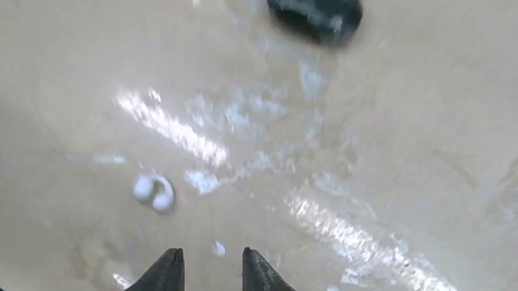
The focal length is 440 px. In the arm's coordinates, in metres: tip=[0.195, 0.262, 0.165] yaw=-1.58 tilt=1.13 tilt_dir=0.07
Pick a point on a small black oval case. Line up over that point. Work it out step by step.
Small black oval case: pixel (308, 0)
Where the gripper would land: (249, 287)
Offset right in the image ≈ 0.044 m
Offset up in the image ≈ 0.179 m
Image right, in the arm's axes = (cos(yaw), sin(yaw)) = (cos(-1.58), sin(-1.58)) = (-0.009, -1.000)
Image up, in the arm's axes = (-sin(yaw), cos(yaw)) = (1.000, -0.009)
Move = offset right × image right + offset up × image up = 0.044 × (-0.009, -1.000) + 0.179 × (1.000, -0.009) = (0.179, -0.046) m
Goal = tip + move = (0.195, 0.262) + (0.179, -0.046) = (0.374, 0.216) m
Distance to move = √(0.179² + (-0.046)²) = 0.185 m
Lined up before the move (within 0.02 m)? 0.185 ≥ 0.02, so no
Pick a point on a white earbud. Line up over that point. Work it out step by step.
White earbud: pixel (143, 190)
Where the gripper would land: (249, 287)
Offset right in the image ≈ -0.071 m
Offset up in the image ≈ 0.064 m
Image right, in the arm's axes = (cos(yaw), sin(yaw)) = (cos(-1.58), sin(-1.58)) = (-0.009, -1.000)
Image up, in the arm's axes = (-sin(yaw), cos(yaw)) = (1.000, -0.009)
Move = offset right × image right + offset up × image up = -0.071 × (-0.009, -1.000) + 0.064 × (1.000, -0.009) = (0.065, 0.070) m
Goal = tip + move = (0.195, 0.262) + (0.065, 0.070) = (0.260, 0.332) m
Distance to move = √(0.065² + 0.070²) = 0.096 m
Lined up before the move (within 0.02 m)? 0.096 ≥ 0.02, so no
